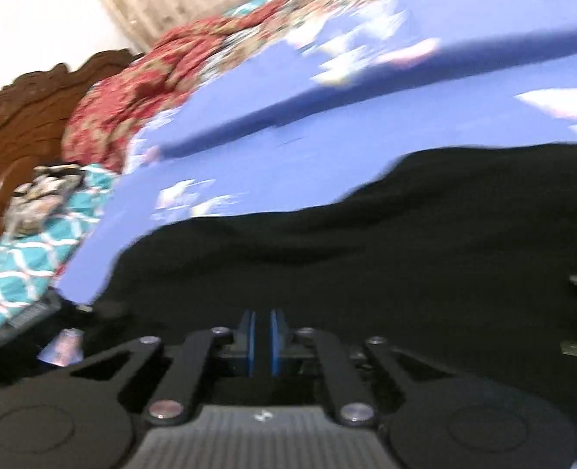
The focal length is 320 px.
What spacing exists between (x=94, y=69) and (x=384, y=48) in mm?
1202

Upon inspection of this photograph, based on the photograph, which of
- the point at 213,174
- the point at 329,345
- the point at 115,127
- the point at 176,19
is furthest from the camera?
the point at 176,19

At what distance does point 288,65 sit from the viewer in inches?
17.01

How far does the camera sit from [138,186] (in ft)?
2.015

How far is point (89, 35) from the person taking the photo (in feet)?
3.360

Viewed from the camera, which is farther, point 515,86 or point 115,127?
point 115,127

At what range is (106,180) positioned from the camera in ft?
2.241

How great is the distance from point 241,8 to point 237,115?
716 millimetres

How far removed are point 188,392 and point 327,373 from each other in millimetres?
32

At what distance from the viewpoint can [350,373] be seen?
70 millimetres

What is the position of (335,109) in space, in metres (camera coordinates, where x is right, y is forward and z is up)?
(0.060, 0.380, 0.155)

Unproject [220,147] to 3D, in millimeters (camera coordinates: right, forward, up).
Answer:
(-108, 500, 141)

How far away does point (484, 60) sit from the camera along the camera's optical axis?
0.864 feet

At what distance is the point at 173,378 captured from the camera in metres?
0.064

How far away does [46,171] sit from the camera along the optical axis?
689 millimetres

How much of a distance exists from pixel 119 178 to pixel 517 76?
2.579 feet

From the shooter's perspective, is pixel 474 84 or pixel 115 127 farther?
pixel 115 127

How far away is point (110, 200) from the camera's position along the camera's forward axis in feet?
2.149

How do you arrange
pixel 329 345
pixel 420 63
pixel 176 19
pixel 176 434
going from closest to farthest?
pixel 176 434, pixel 329 345, pixel 420 63, pixel 176 19

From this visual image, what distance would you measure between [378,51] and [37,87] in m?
1.208

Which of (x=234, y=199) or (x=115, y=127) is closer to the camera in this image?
(x=234, y=199)

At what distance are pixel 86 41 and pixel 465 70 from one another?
57.69 inches

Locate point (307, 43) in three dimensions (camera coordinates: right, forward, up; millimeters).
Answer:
(32, 421, 283)
